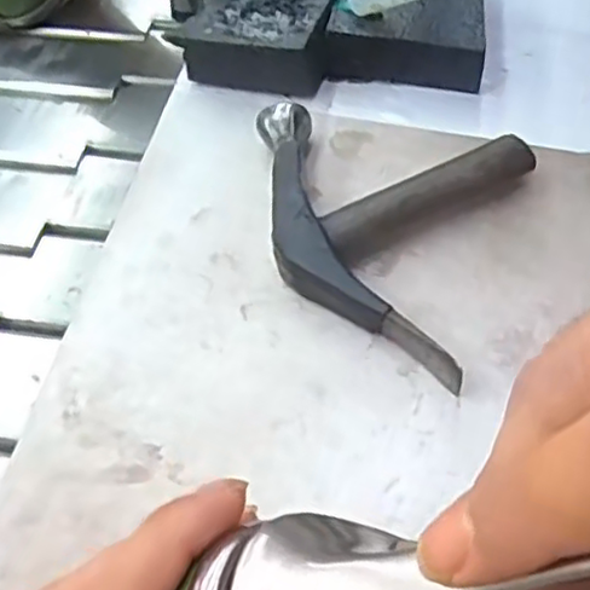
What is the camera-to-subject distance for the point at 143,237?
38.8 centimetres

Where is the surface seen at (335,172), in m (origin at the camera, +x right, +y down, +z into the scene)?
(0.021, -0.064, 0.399)

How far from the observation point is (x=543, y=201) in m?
0.372

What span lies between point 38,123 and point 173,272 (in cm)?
21.5

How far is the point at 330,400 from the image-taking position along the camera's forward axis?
32.9 cm

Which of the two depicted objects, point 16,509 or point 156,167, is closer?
point 16,509

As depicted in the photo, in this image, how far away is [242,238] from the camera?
0.378 meters

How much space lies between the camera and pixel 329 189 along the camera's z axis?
39.4 centimetres

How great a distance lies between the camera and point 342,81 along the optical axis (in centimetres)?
42.9

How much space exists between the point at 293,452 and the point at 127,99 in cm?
30.7

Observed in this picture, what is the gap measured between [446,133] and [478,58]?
0.143 ft

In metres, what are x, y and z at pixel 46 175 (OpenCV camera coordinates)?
(-0.154, -0.075, 0.495)

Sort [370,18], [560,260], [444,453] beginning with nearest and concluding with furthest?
[444,453] → [560,260] → [370,18]

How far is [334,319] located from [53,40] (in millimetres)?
366

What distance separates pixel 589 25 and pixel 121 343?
323 mm

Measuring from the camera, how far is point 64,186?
48.9 cm

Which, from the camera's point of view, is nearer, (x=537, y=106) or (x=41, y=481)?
(x=41, y=481)

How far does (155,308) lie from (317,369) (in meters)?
0.082

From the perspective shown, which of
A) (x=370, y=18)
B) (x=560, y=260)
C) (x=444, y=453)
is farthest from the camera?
(x=370, y=18)

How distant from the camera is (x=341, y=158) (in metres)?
0.403

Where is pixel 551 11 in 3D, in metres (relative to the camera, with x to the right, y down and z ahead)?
(0.156, -0.172, 0.444)

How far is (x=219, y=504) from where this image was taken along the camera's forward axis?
0.197 m
